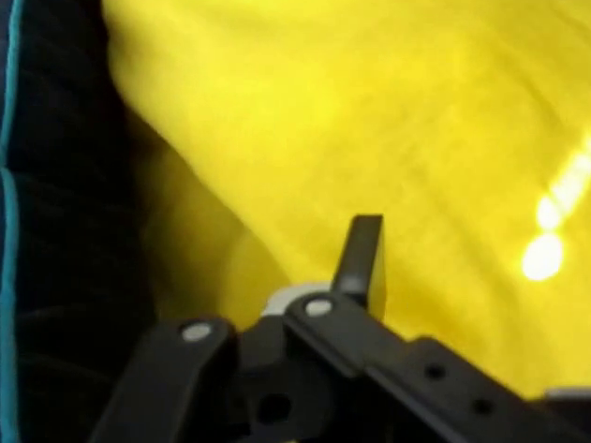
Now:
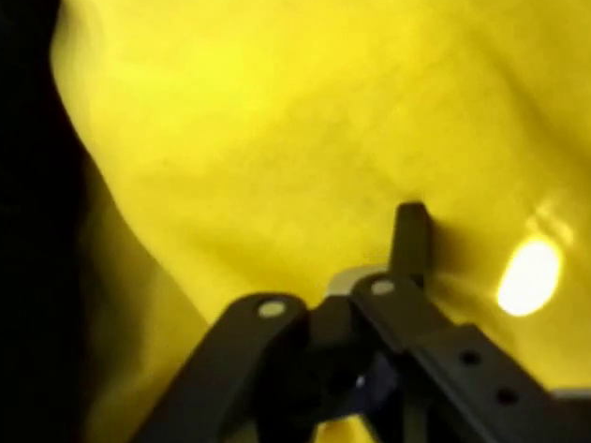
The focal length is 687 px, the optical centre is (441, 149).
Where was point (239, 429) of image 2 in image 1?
on the gripper
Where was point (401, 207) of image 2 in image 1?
moved
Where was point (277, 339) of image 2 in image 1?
on the gripper
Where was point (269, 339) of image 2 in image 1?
on the gripper
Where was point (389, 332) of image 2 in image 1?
on the gripper
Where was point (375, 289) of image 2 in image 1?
on the gripper
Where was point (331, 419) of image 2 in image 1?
on the gripper
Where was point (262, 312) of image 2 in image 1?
on the gripper
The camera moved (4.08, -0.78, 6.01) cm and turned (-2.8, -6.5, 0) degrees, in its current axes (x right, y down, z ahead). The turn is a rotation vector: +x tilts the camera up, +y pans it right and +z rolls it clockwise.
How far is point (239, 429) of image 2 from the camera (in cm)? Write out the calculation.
Match in image 1: it moves with the camera, so can't triangulate
Estimated depth ≈ 9.0 cm
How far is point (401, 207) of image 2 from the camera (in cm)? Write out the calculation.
Match in image 1: it moved, so can't triangulate
Estimated depth ≈ 15.8 cm
